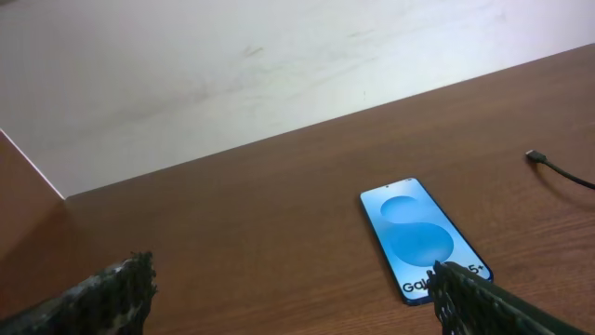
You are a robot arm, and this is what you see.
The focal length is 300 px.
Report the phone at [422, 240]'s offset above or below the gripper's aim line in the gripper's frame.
4.7 in down
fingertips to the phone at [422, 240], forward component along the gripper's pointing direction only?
6.3 in
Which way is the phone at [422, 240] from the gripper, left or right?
Right
